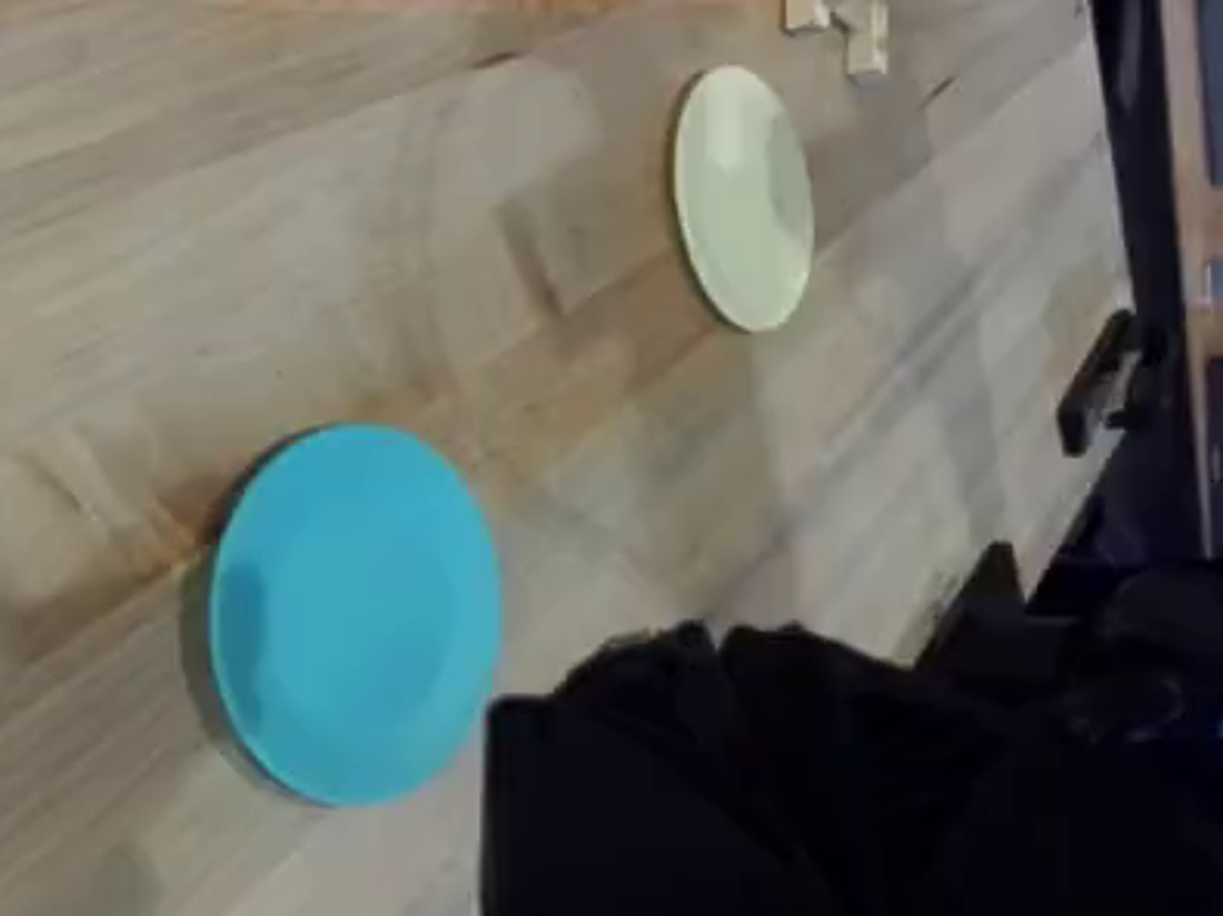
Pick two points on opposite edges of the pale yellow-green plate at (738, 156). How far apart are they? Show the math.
Actual size ≈ 11.6 cm
Opposite edges: (744, 69), (744, 329)
Size in the image = 329 - 69 = 260 px
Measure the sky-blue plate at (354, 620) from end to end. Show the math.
Actual size ≈ 11.3 cm
Opposite edges: (354, 428), (354, 803)
Size in the image = 803 - 428 = 375 px
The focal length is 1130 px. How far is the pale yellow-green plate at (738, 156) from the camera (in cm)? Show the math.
Depth = focal length * actual size / size in the image = 1130 * 11.6 / 260 = 50.4 cm
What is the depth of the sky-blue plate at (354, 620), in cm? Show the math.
Depth = focal length * actual size / size in the image = 1130 * 11.3 / 375 = 34.1 cm
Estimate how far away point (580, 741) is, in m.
0.155
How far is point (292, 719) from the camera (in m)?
0.326
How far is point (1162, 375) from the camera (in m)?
0.869
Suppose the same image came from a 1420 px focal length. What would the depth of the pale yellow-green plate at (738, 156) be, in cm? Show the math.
Depth = focal length * actual size / size in the image = 1420 * 11.6 / 260 = 63.4 cm
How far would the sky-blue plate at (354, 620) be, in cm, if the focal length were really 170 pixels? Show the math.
Depth = focal length * actual size / size in the image = 170 * 11.3 / 375 = 5.1 cm
